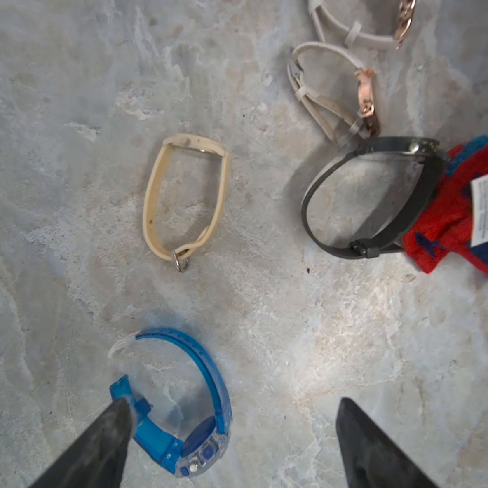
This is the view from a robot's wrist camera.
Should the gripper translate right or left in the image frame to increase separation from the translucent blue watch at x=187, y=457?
right
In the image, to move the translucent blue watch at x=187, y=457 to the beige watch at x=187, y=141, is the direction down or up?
up
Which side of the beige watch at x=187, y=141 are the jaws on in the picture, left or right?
right
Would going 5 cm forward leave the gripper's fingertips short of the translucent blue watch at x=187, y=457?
no
